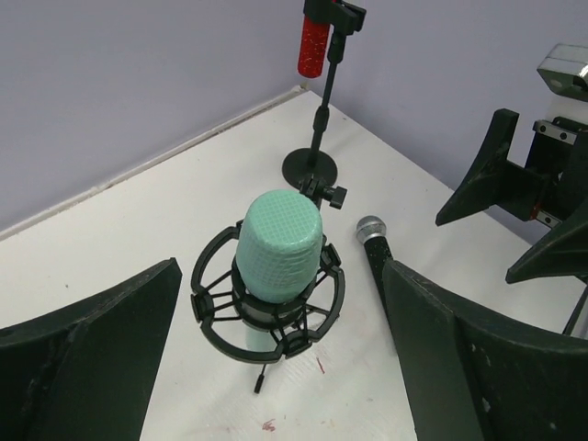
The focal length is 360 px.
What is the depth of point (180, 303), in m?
0.527
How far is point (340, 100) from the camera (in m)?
0.874
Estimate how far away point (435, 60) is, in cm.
66.3
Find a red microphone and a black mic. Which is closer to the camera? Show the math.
Red microphone: at (315, 32), depth ≈ 51.1 cm
Black mic: at (370, 231), depth ≈ 59.5 cm
Depths: 51.1 < 59.5
Closer: red microphone
